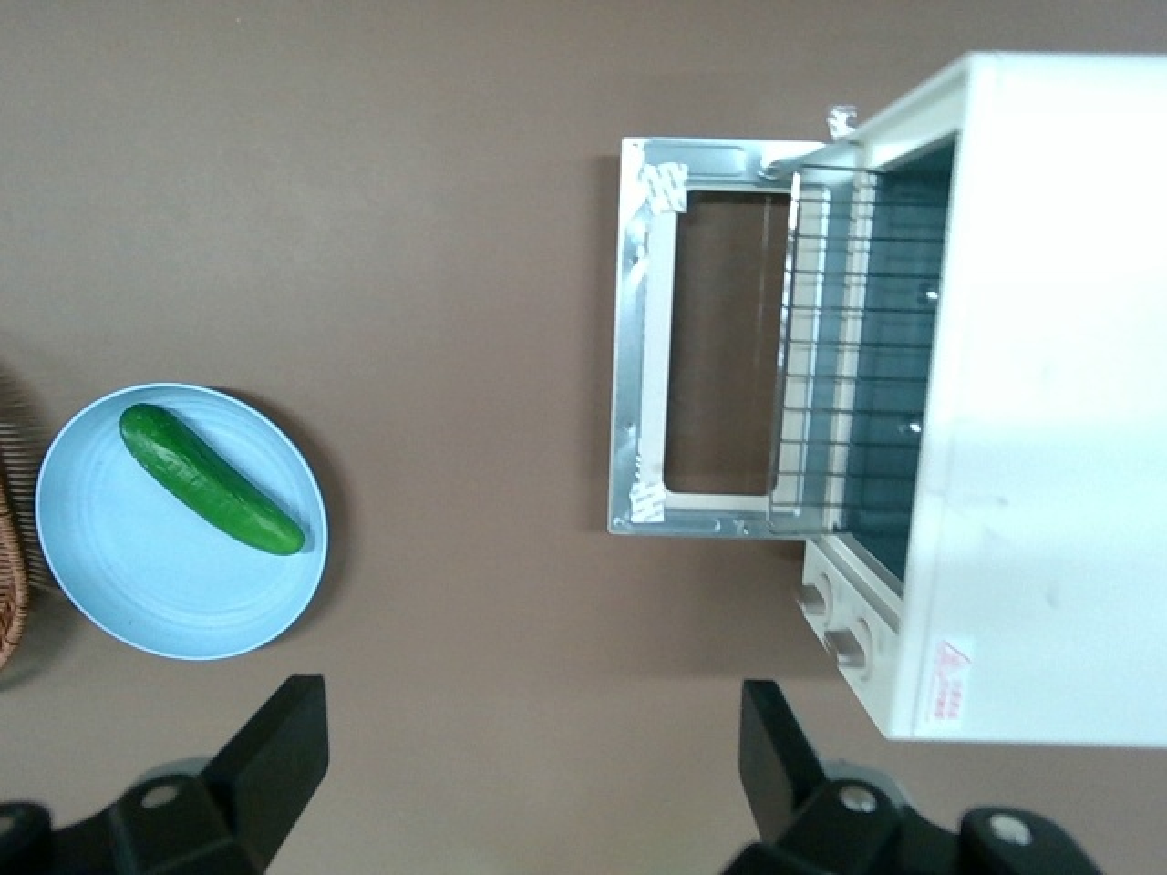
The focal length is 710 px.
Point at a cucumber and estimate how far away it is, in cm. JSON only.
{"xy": [210, 480], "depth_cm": 53.0}
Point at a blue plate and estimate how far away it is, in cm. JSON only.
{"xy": [110, 567], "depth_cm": 57.6}
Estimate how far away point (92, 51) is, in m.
0.509
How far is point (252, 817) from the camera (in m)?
0.108
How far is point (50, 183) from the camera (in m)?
0.525
